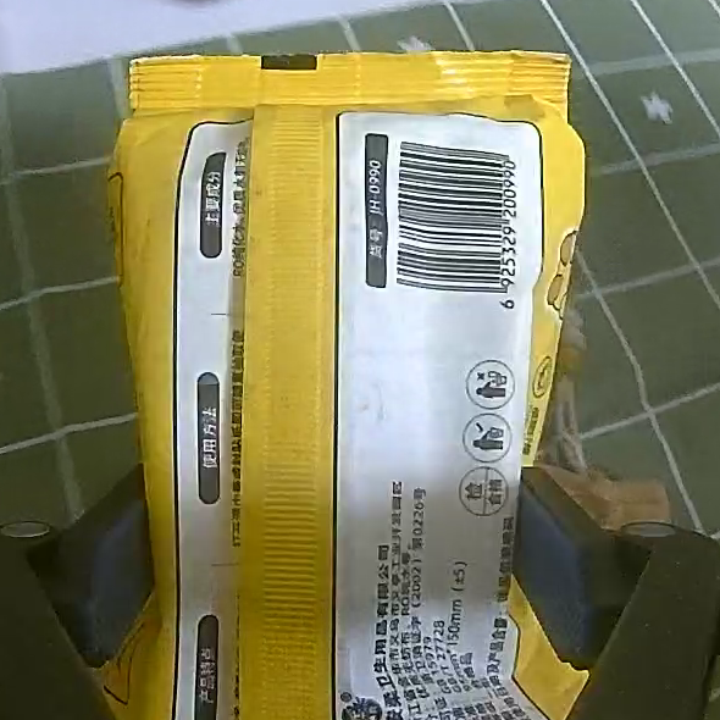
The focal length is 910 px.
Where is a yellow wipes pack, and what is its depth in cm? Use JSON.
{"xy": [344, 238], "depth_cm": 13.6}
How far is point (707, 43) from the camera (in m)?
0.398
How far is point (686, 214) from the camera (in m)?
0.347
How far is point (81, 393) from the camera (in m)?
0.280
